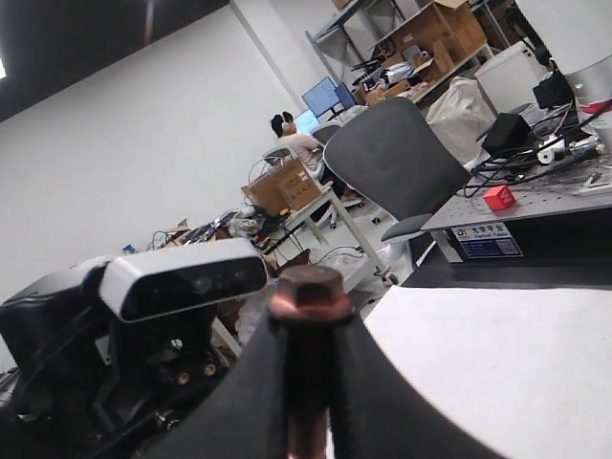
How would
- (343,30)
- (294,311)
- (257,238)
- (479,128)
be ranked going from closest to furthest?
1. (294,311)
2. (257,238)
3. (479,128)
4. (343,30)

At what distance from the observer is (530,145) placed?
2.839 ft

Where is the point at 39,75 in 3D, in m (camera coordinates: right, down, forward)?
(-2.055, -1.025, 3.602)

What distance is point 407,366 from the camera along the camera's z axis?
25.39 inches

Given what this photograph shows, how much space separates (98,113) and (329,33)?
7.370ft

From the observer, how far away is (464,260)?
2.857 feet

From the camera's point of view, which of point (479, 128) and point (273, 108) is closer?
point (479, 128)

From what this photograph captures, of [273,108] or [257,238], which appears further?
[273,108]

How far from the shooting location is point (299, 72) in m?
4.456

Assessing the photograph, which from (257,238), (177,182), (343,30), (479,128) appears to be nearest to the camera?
(257,238)

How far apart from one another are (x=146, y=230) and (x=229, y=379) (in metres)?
3.896

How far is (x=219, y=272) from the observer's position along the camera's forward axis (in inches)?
10.14

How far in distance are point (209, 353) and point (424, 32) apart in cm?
430.2

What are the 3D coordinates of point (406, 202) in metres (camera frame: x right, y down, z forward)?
(0.341, -0.025, 1.634)

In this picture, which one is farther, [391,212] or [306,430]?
[391,212]

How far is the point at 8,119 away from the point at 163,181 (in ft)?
3.887

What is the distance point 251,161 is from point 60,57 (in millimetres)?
1676

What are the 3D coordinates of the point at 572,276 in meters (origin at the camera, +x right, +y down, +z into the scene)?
(0.347, 0.089, 0.623)

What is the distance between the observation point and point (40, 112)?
361.1 centimetres

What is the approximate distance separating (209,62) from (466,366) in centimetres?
401.3

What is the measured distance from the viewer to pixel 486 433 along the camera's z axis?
46.9cm

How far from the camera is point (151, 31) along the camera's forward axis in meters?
3.976

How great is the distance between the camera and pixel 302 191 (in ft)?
8.280
